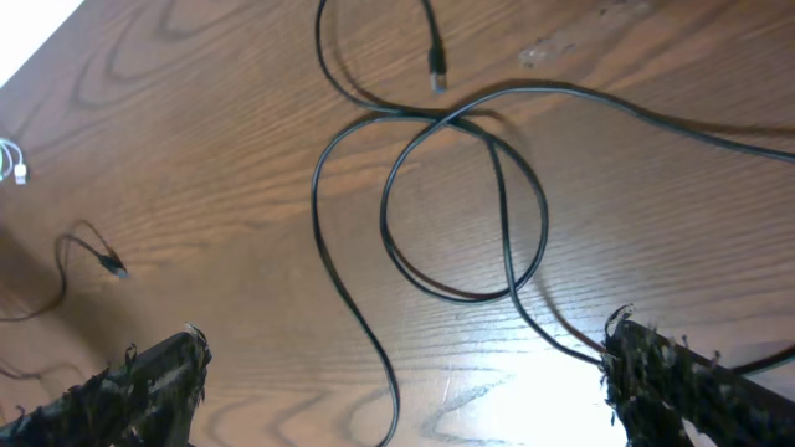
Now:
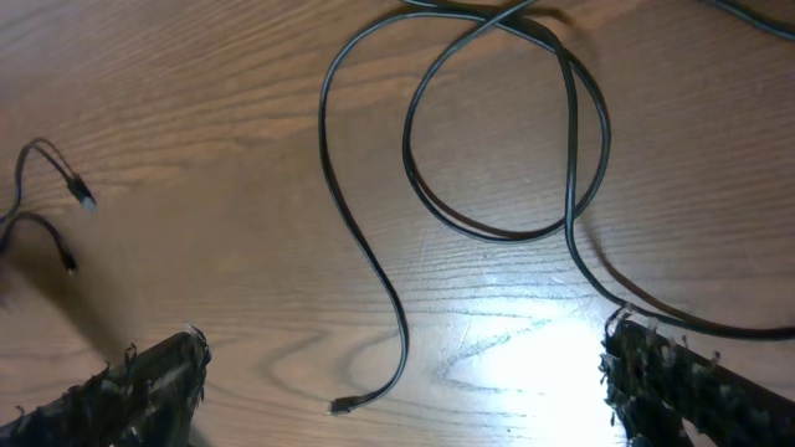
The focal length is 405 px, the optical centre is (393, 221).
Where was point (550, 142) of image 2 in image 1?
[500, 215]
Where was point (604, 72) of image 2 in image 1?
[535, 157]
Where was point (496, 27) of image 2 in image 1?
[445, 126]
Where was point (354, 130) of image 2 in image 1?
[341, 212]
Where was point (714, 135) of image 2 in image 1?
[631, 205]
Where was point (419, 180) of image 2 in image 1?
[396, 252]
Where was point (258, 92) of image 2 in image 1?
[262, 183]
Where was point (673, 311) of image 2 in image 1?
hidden
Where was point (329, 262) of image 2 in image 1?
[326, 327]
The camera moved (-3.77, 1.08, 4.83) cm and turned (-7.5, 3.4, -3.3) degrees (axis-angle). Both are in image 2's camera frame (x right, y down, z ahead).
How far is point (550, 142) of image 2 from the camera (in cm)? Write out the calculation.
In image 1: (500, 215)
Lens distortion: small
Without the rotation = (500, 215) rotated by (7.5, -3.4, 3.3) degrees = (477, 168)
Shift in x = 477 - 550 = -73 px
Pixels from centre = 477 - 393 = 84 px
Depth = (focal length × move right - pixels from centre × move ahead) / shift = (405 × (-3.77) - 84 × 4.83) / (-73) = (-1526.85 - 405.72) / (-73) = -1932.57 / (-73) = 26.5 cm
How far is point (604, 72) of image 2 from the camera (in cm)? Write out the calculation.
In image 1: (535, 157)
Lens distortion: small
Without the rotation = (535, 157) rotated by (7.5, -3.4, 3.3) degrees = (517, 111)
Shift in x = 517 - 604 = -87 px
Pixels from centre = 517 - 393 = 124 px
Depth = (focal length × move right - pixels from centre × move ahead) / shift = (405 × (-3.77) - 124 × 4.83) / (-87) = (-1526.85 - 598.92) / (-87) = -2125.77 / (-87) = 24.4 cm
